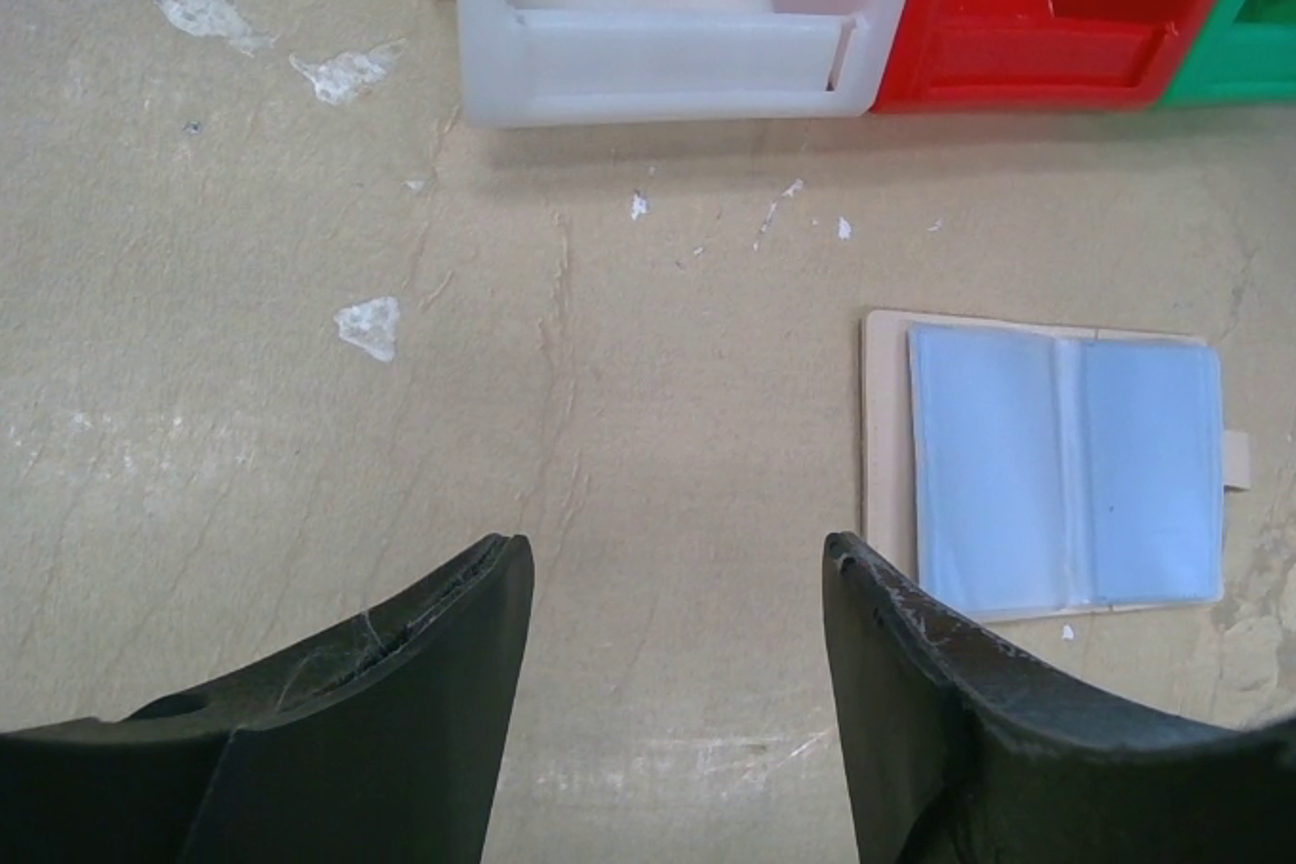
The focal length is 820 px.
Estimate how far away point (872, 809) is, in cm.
10.4
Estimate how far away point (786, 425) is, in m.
0.26
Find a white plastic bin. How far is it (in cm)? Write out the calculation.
Pixel: (611, 35)
Edges: (461, 38), (891, 38)
Apparent size = 891 - 461 = 430 px
True size ~ 11.3 cm
Distance from the camera = focal length * true size / apparent size = 820 * 11.3 / 430 = 21.5 cm
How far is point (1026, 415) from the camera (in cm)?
28.6
